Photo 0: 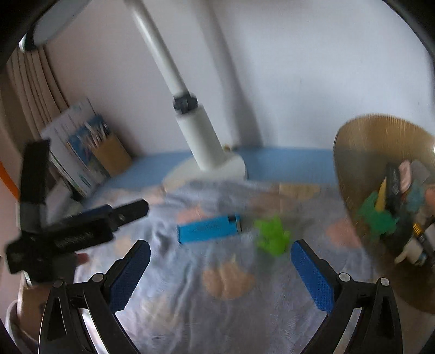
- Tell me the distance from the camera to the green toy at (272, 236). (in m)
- About 0.15 m
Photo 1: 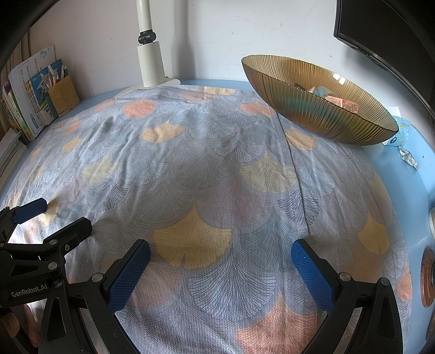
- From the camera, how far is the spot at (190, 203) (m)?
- About 0.14 m
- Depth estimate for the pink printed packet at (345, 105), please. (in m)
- About 0.18 m
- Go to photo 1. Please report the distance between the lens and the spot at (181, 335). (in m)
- About 0.08 m
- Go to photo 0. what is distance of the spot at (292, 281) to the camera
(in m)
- About 0.13 m
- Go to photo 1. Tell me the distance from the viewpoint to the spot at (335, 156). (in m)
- About 0.17 m
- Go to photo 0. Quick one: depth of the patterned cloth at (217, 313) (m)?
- About 0.13 m
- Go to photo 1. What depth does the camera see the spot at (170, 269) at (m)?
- About 0.10 m
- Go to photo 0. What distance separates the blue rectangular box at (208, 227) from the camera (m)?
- About 0.19 m
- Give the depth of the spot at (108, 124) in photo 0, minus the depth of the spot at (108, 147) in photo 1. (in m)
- 0.26 m
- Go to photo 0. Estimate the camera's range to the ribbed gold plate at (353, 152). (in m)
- About 0.14 m
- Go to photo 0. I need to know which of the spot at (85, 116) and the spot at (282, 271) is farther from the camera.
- The spot at (85, 116)
